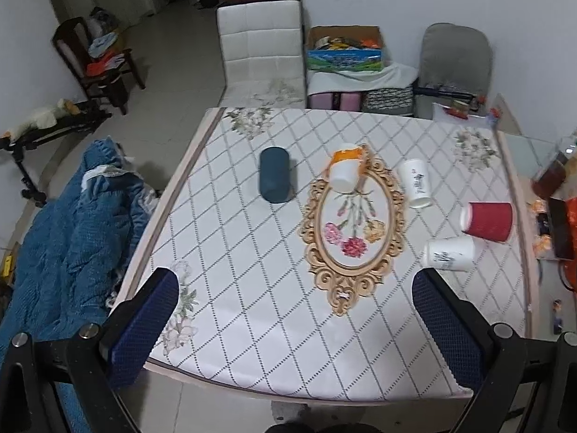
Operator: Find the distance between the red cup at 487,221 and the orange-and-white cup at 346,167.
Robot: 330 mm
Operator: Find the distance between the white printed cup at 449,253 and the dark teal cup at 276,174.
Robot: 384 mm
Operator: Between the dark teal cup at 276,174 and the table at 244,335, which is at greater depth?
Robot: the dark teal cup
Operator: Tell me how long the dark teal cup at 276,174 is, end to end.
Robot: 126 mm
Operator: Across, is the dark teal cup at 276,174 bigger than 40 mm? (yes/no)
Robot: yes
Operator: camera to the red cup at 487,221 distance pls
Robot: 492 mm
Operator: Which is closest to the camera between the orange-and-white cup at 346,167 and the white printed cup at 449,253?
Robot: the white printed cup
